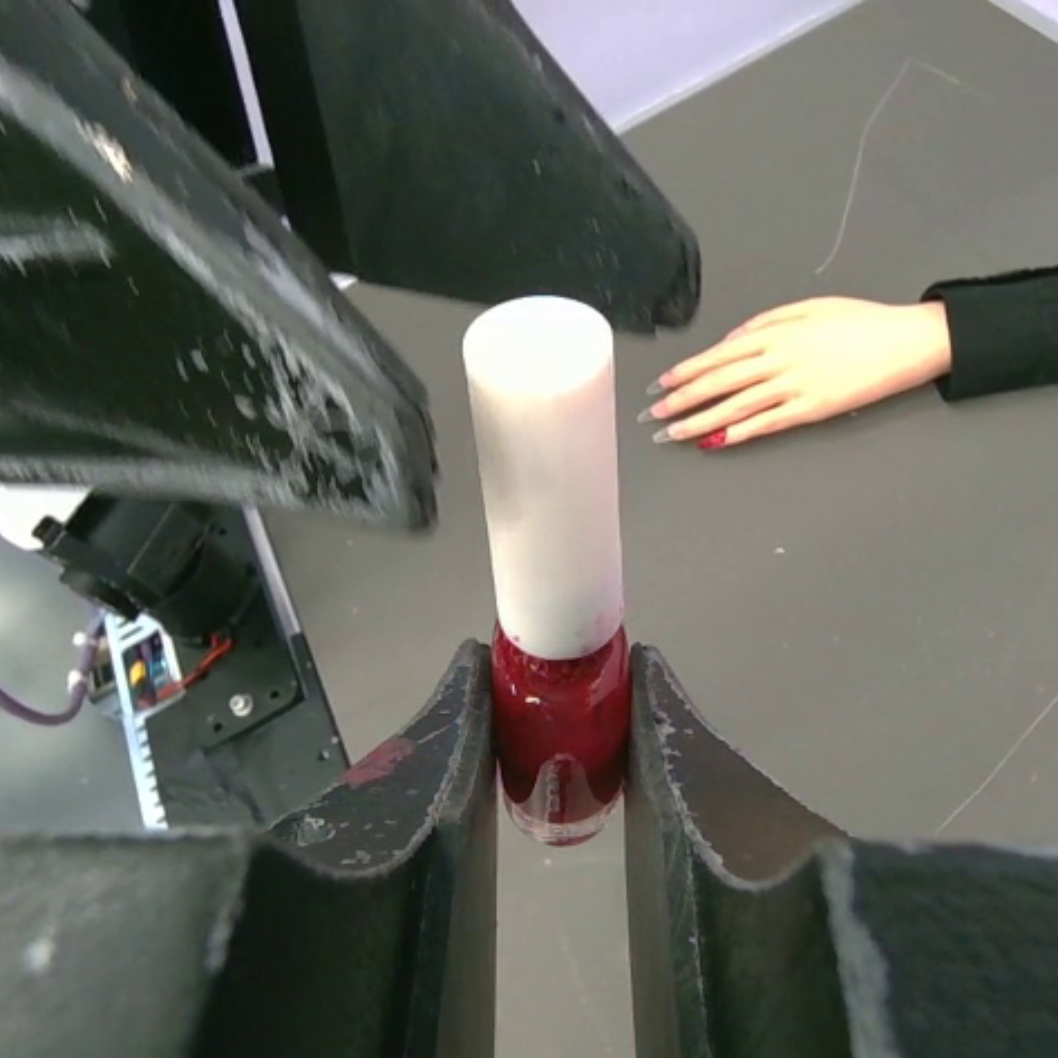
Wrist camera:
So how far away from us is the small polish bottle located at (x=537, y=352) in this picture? roughly 8.2 cm
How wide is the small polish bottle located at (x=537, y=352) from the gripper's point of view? roughly 1.5 cm
